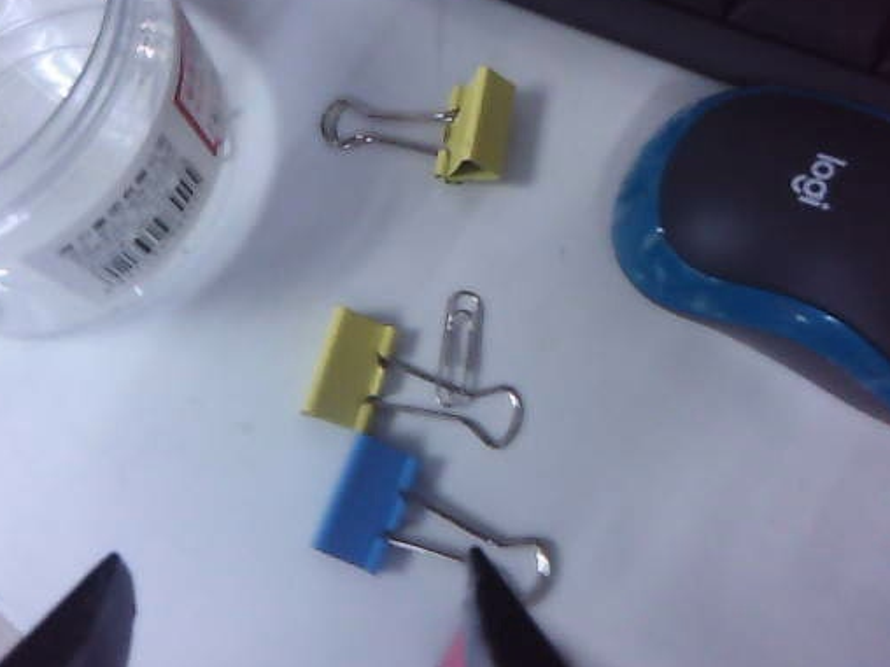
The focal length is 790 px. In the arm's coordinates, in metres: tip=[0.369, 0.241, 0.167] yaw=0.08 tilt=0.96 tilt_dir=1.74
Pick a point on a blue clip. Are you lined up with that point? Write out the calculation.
Blue clip: at (370, 501)
Going straight down, the gripper lands at: (389, 577)
Error right in the image ≈ -0.004 m
Error up in the image ≈ 0.014 m
Image right, in the arm's axes = (cos(yaw), sin(yaw)) = (cos(0.08), sin(0.08)) = (0.997, 0.080)
Image up, in the arm's axes = (-sin(yaw), cos(yaw)) = (-0.080, 0.997)
Move = error right × image right + error up × image up = -0.004 × (0.997, 0.080) + 0.014 × (-0.080, 0.997) = (-0.005, 0.014) m
Target = tip + move = (0.369, 0.241) + (-0.005, 0.014) = (0.364, 0.255) m
Distance to move = √((-0.005)² + 0.014²) = 0.015 m
Lined up (within 0.02 m)? 0.015 < 0.02, so yes
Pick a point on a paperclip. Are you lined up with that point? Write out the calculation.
Paperclip: at (463, 342)
Going straight down, the gripper lands at: (389, 577)
Error right in the image ≈ 0.017 m
Error up in the image ≈ 0.050 m
Image right, in the arm's axes = (cos(yaw), sin(yaw)) = (cos(0.08), sin(0.08)) = (0.997, 0.080)
Image up, in the arm's axes = (-sin(yaw), cos(yaw)) = (-0.080, 0.997)
Move = error right × image right + error up × image up = 0.017 × (0.997, 0.080) + 0.050 × (-0.080, 0.997) = (0.013, 0.051) m
Target = tip + move = (0.369, 0.241) + (0.013, 0.051) = (0.382, 0.292) m
Distance to move = √(0.013² + 0.051²) = 0.053 m
Lined up (within 0.02 m)? 0.053 ≥ 0.02, so no
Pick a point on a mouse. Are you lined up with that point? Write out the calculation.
Mouse: at (789, 254)
Going straight down, the gripper lands at: (389, 577)
Error right in the image ≈ 0.078 m
Error up in the image ≈ 0.055 m
Image right, in the arm's axes = (cos(yaw), sin(yaw)) = (cos(0.08), sin(0.08)) = (0.997, 0.080)
Image up, in the arm's axes = (-sin(yaw), cos(yaw)) = (-0.080, 0.997)
Move = error right × image right + error up × image up = 0.078 × (0.997, 0.080) + 0.055 × (-0.080, 0.997) = (0.073, 0.061) m
Target = tip + move = (0.369, 0.241) + (0.073, 0.061) = (0.442, 0.302) m
Distance to move = √(0.073² + 0.061²) = 0.095 m
Lined up (within 0.02 m)? 0.095 ≥ 0.02, so no
